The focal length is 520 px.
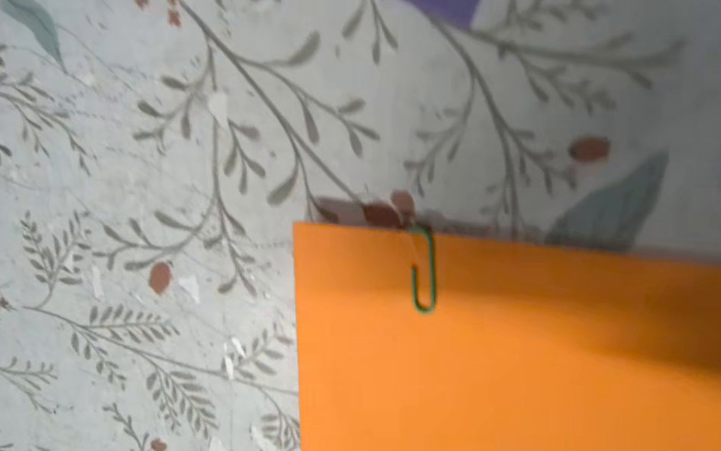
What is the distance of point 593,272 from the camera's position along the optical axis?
0.385ft

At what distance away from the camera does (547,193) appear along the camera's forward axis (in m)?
0.119

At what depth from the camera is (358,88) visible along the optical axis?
5.09 inches

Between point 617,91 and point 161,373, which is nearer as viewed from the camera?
point 617,91

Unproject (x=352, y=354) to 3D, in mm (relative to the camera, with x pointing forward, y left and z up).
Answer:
(146, 2, -34)

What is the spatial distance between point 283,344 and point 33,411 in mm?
116

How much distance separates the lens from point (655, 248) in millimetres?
113

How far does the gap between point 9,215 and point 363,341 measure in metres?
0.128

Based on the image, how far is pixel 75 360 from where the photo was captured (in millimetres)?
189

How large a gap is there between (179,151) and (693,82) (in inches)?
5.12

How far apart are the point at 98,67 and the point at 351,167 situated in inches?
3.15

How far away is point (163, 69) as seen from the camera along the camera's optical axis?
0.486 feet

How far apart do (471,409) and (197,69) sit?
0.113 meters

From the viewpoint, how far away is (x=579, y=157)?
114 millimetres

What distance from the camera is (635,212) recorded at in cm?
11.2

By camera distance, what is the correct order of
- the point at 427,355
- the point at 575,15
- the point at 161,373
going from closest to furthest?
the point at 575,15 < the point at 427,355 < the point at 161,373

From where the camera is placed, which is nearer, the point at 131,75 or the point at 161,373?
the point at 131,75

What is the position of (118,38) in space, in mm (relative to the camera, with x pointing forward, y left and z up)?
(151, 66, 48)

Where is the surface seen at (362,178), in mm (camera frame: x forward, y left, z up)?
(135, -1, 11)

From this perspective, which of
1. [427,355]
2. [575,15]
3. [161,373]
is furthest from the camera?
[161,373]

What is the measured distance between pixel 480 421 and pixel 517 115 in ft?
0.249

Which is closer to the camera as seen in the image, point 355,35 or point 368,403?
point 355,35

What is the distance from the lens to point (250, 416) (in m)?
0.166
